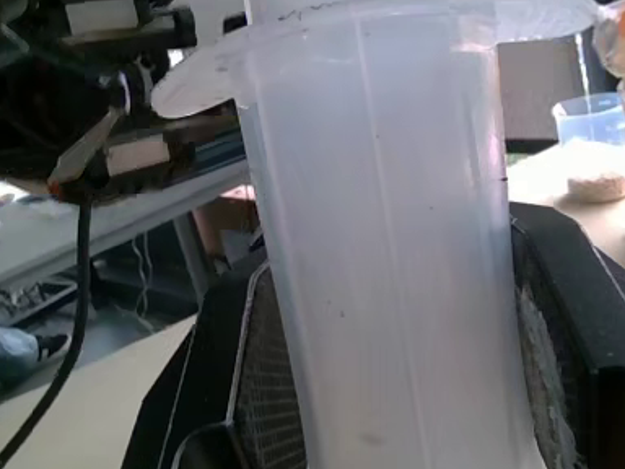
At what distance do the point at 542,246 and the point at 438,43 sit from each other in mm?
28

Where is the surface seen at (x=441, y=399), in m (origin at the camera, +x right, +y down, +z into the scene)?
(0.017, 0.021, 0.082)

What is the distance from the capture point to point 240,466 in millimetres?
63

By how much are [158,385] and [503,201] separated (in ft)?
0.16

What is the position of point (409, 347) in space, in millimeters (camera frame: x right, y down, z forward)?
(12, 14, 79)

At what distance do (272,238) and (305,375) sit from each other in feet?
0.06

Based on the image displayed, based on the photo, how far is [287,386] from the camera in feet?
0.28

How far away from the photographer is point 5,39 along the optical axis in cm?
16.0

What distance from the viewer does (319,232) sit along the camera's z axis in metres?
0.08

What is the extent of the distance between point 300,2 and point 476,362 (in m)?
0.05

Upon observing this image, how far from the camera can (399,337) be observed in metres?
0.08

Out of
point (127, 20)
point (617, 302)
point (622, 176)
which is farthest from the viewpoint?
point (622, 176)

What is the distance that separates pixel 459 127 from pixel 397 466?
1.75 inches

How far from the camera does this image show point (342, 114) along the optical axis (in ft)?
0.24

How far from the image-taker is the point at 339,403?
0.272 ft

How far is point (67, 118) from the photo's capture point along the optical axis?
0.16 metres

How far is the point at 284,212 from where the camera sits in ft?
0.27

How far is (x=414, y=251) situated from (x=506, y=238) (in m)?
0.01

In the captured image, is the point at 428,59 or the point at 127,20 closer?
the point at 428,59

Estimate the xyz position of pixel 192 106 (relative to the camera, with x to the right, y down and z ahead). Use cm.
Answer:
(-1.8, -1.9, 9.6)

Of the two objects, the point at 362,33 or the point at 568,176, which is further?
the point at 568,176

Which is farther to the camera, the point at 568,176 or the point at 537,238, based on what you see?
the point at 568,176

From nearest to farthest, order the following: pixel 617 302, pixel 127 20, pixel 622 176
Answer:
pixel 617 302
pixel 127 20
pixel 622 176
